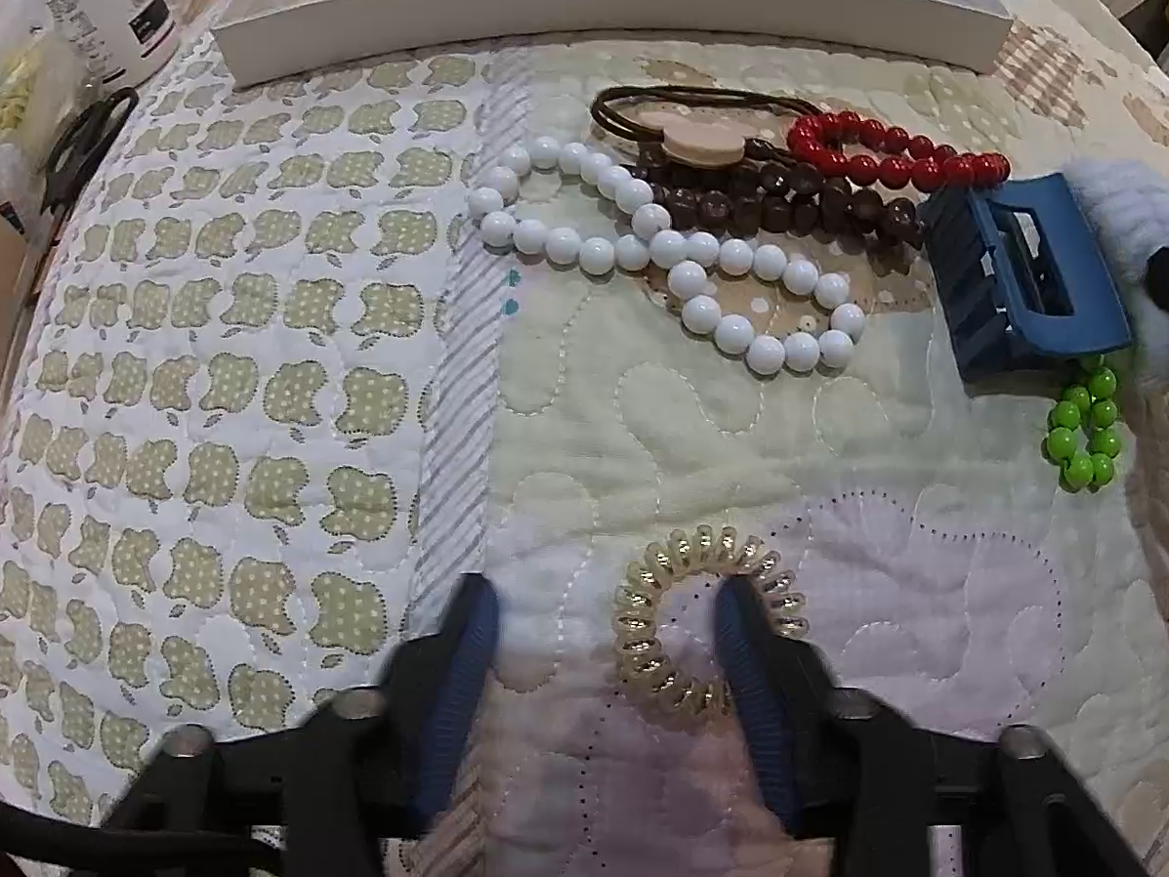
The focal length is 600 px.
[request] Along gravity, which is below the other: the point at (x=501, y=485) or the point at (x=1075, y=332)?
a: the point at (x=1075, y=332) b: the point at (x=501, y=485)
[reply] b
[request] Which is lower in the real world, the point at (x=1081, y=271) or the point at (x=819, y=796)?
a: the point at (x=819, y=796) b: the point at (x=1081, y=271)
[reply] b
